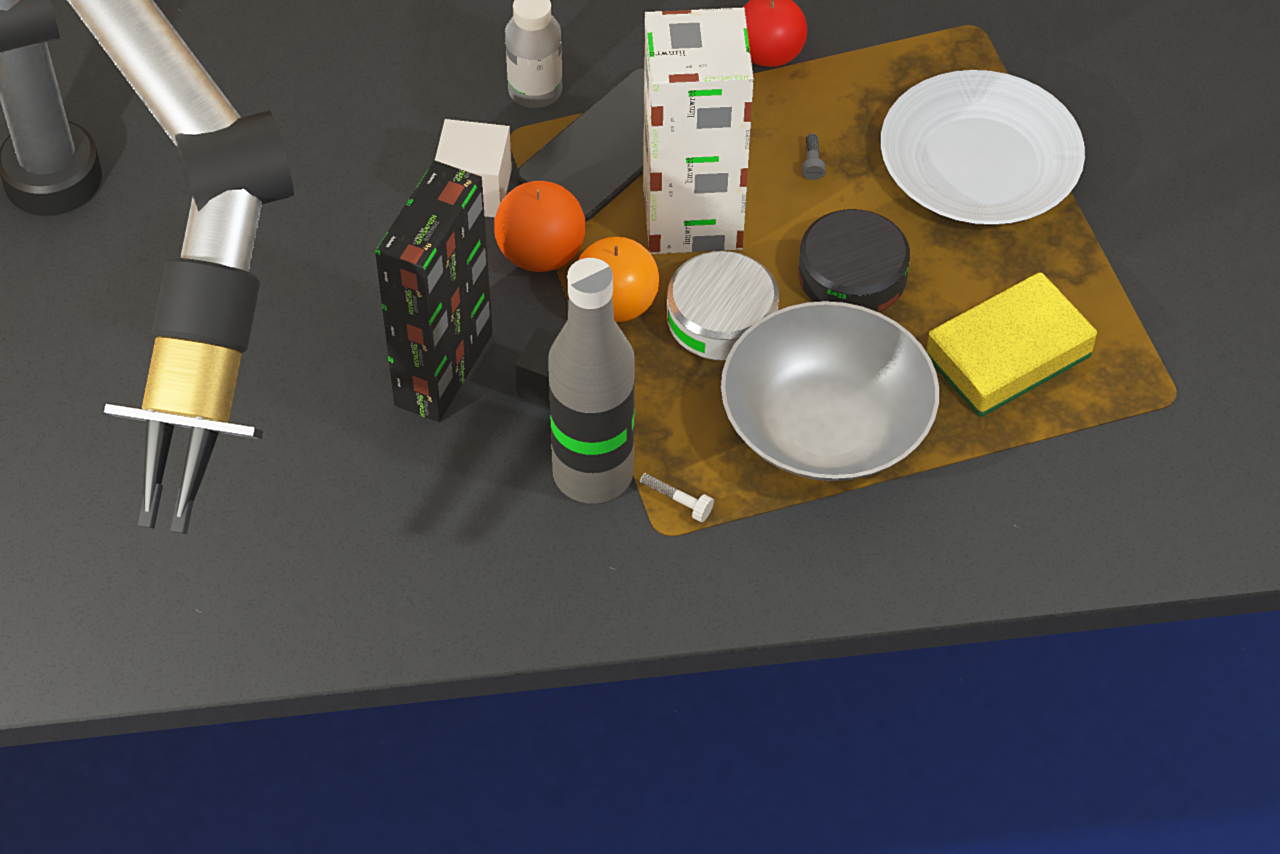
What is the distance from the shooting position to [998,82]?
2082 millimetres

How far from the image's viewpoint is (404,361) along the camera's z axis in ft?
6.108

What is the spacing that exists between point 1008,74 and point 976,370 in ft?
1.019

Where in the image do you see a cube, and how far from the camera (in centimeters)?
[479, 156], 199.2 centimeters

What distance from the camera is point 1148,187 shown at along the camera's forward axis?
204.6cm

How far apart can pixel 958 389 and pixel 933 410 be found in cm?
6.6

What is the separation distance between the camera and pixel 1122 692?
8.328 ft

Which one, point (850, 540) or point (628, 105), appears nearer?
point (850, 540)

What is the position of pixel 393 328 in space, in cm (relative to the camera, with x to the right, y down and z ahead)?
(-17.7, -7.1, 183.3)

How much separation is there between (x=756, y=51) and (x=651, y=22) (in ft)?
0.747

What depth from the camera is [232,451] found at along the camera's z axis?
1893 mm

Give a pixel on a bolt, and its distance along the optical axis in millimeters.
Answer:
(698, 505), 1845 millimeters

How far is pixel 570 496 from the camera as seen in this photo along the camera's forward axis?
6.128 feet

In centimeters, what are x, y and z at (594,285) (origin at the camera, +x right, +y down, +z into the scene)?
(-3.0, -9.4, 169.0)

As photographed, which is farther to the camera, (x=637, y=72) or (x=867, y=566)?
(x=637, y=72)

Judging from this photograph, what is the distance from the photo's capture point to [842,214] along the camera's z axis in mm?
1980

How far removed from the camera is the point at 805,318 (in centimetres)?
192.3

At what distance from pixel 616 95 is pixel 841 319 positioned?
0.303 m

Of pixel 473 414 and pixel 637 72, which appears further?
pixel 637 72
